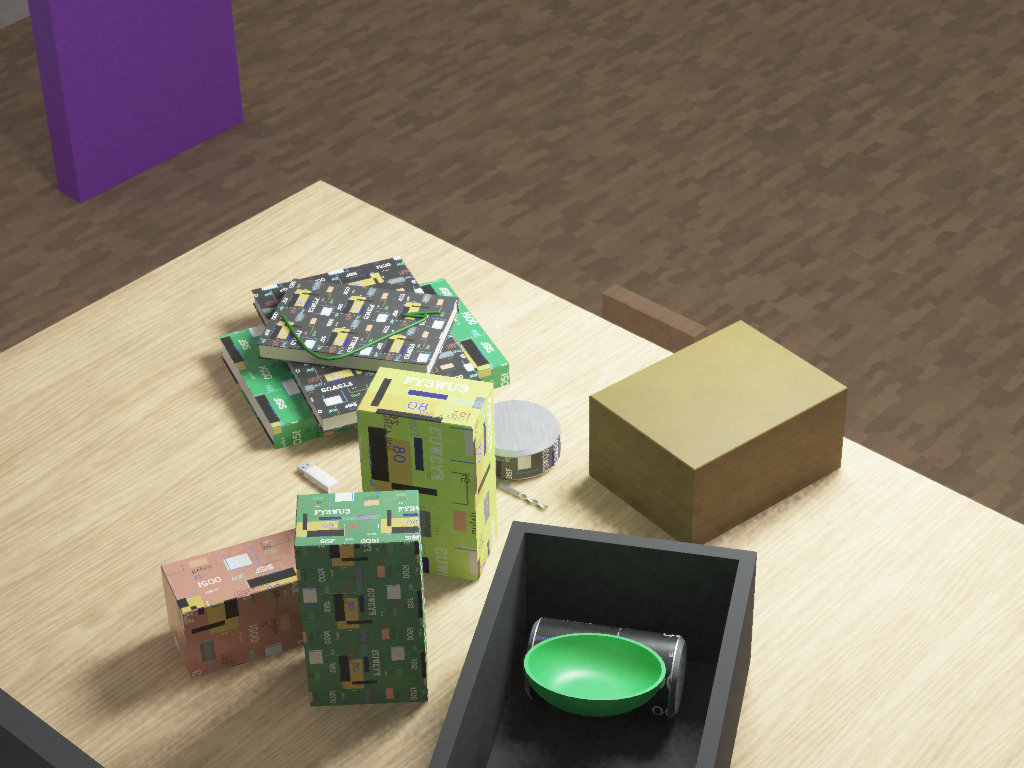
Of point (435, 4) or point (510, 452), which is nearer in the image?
point (510, 452)

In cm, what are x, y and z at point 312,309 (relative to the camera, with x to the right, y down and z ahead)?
(-19.5, -7.3, 216.4)

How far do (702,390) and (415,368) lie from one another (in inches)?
11.13

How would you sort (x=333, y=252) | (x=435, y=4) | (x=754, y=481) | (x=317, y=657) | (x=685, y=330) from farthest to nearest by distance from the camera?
(x=435, y=4)
(x=685, y=330)
(x=333, y=252)
(x=754, y=481)
(x=317, y=657)

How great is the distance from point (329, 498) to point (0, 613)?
1.148ft

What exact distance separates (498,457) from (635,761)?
37.5cm

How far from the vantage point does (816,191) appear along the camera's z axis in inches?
161.01

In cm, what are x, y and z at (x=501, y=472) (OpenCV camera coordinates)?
(-1.0, 8.1, 203.1)

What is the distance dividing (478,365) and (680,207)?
1.97 metres

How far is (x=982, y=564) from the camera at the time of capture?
1.93 m

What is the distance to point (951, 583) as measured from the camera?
191.4cm

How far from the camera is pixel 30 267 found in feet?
12.90

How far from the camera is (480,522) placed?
1.90m

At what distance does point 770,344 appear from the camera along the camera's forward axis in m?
2.05

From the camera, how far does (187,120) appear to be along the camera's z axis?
4.22 meters

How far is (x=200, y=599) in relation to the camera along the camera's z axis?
1.81 metres

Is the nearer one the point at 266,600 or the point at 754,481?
the point at 266,600

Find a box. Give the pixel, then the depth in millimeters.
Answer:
[435,460], 1858 millimeters
